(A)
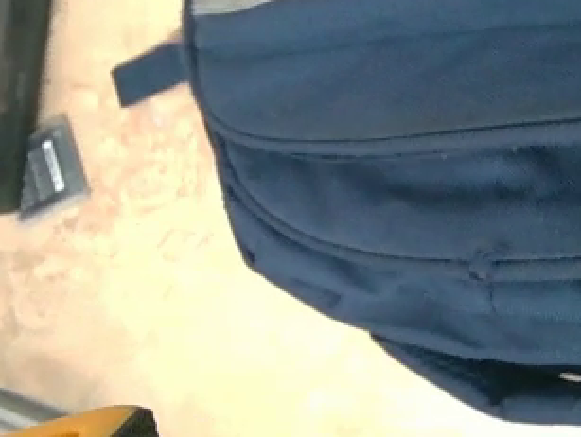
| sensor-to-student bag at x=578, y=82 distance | 6.8 in |
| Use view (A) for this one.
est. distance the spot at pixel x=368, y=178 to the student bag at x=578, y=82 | 2.7 in |
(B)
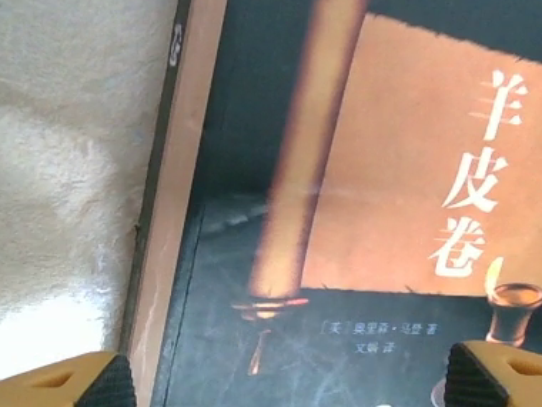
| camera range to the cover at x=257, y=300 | 4.5 in |
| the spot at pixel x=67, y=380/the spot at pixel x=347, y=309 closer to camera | the spot at pixel x=67, y=380 |
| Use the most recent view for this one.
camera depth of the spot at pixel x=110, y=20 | 4.0 in |
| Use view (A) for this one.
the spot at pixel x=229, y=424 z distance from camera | 18.4 in |
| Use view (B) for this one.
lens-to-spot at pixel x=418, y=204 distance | 4.8 in |
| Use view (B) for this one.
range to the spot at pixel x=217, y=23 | 3.7 in |
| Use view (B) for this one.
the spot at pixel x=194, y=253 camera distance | 4.2 in |
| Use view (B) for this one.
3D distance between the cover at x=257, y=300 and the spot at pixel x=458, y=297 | 2.1 in |
